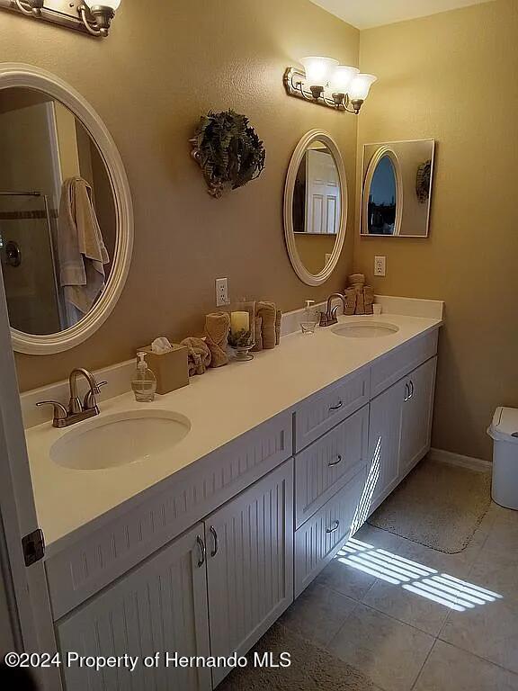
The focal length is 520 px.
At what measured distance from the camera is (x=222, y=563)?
57.5 inches

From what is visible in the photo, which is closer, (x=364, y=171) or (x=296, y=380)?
(x=296, y=380)

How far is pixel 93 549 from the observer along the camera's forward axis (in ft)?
3.61

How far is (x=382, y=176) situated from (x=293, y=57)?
2.75ft

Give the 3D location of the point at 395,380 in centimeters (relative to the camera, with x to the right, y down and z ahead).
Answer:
(64, 16, 244)

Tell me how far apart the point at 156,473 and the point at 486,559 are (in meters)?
1.66

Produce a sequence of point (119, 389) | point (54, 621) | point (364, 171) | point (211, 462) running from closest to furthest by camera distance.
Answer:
point (54, 621), point (211, 462), point (119, 389), point (364, 171)

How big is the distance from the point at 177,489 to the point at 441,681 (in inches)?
43.8

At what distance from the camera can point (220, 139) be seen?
6.23ft

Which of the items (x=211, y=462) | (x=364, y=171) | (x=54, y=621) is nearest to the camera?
(x=54, y=621)

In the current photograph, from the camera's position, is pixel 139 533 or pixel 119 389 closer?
pixel 139 533

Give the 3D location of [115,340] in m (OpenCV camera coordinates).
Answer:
(-0.48, -0.02, 1.75)

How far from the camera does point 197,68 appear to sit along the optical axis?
1.89 meters

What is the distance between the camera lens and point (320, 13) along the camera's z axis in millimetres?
2514

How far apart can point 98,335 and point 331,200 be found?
162 cm

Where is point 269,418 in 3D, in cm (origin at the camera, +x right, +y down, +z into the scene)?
(3, 22, 155)

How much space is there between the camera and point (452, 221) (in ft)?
9.02

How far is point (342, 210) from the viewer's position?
292 centimetres

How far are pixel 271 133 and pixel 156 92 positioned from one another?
690 mm

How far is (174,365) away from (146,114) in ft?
2.78

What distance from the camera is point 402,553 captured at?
2.24m

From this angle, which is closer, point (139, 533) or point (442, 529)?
point (139, 533)

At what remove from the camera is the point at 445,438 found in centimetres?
302
